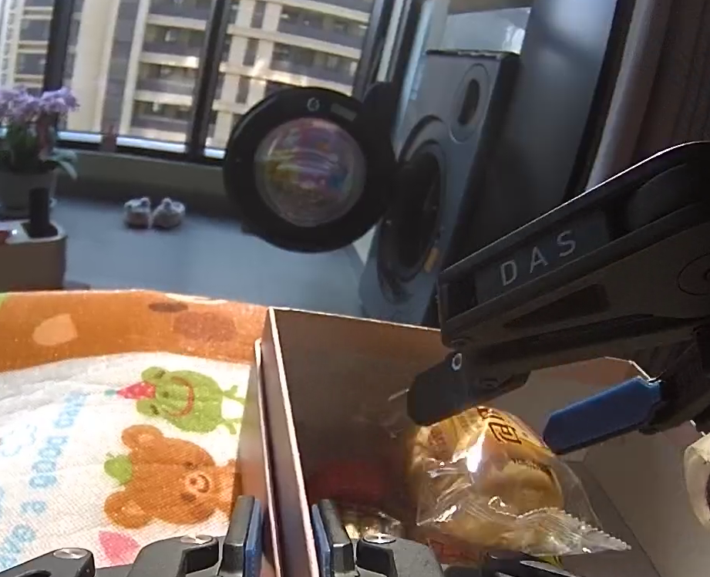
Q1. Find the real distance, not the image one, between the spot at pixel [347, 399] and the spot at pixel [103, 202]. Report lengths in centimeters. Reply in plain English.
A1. Measured in 3D, the distance from the spot at pixel [347, 399] to the spot at pixel [103, 202] is 227 cm.

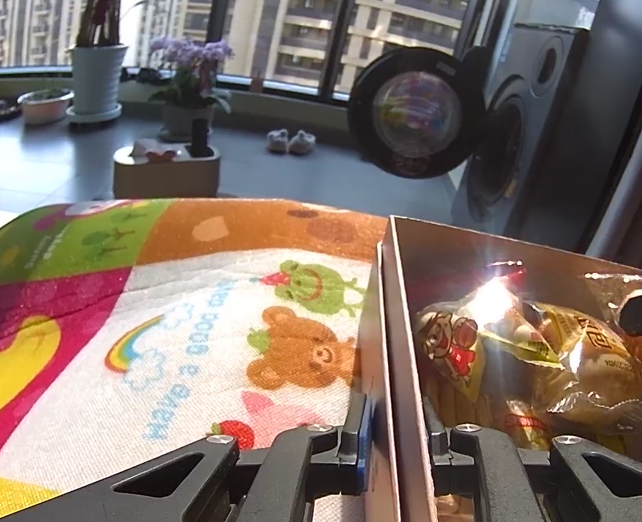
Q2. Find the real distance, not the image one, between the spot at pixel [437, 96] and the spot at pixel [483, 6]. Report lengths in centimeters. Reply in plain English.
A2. Measured in 3D, the distance from the spot at pixel [437, 96] to the spot at pixel [483, 6] is 94 cm.

